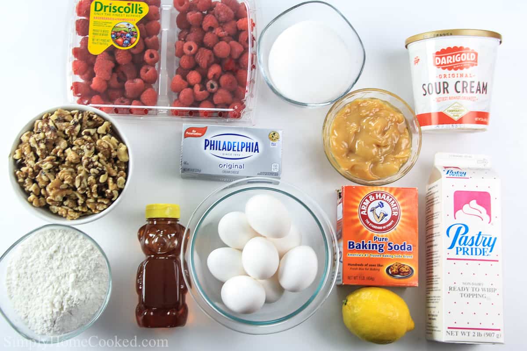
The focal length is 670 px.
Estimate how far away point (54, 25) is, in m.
0.894
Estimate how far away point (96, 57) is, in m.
0.845
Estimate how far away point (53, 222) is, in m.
0.773
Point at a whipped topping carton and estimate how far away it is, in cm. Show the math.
Location: (463, 252)
Opposite edges: (460, 154), (466, 342)
Size in pixels = sqrt((466 - 460)^2 + (342 - 154)^2) = 188 px
Physical size ≈ 23.2 cm
Depth = focal length * physical size / size in pixels = 670 * 23.2 / 188 = 82.7 cm
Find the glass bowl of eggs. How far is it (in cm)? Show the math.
Location: (259, 256)
Opposite edges: (204, 199), (314, 312)
Size in pixels = sqrt((314 - 204)^2 + (312 - 199)^2) = 158 px
Physical size ≈ 18.6 cm
Depth = focal length * physical size / size in pixels = 670 * 18.6 / 158 = 78.9 cm
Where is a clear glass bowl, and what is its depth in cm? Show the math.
Location: (211, 241)
Opposite edges: (187, 227), (332, 287)
Size in pixels = sqrt((332 - 187)^2 + (287 - 227)^2) = 157 px
Physical size ≈ 18.8 cm
Depth = focal length * physical size / size in pixels = 670 * 18.8 / 157 = 80.2 cm
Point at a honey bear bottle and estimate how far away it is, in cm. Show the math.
Location: (160, 270)
Opposite edges: (160, 327), (161, 203)
Size in pixels = sqrt((161 - 160)^2 + (327 - 203)^2) = 124 px
Physical size ≈ 15.0 cm
Depth = focal length * physical size / size in pixels = 670 * 15.0 / 124 = 81.0 cm
